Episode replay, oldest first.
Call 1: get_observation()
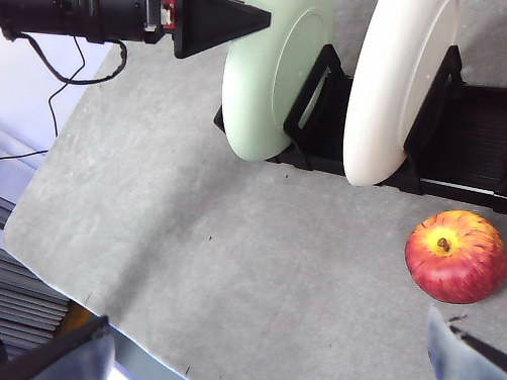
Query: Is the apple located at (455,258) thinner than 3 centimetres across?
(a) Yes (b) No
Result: (b) No
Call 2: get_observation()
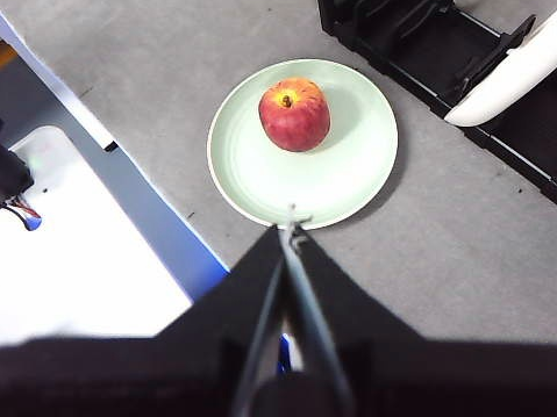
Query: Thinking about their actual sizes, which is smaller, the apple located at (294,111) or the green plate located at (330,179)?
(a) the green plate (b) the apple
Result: (b) the apple
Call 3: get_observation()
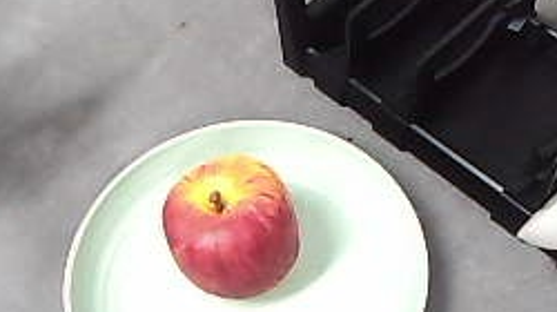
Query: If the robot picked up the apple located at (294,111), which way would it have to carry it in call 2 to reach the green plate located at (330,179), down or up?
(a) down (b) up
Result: (a) down
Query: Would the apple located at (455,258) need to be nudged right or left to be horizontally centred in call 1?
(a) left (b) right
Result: (a) left
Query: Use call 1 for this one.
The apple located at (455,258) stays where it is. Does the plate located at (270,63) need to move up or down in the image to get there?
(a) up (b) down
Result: (b) down
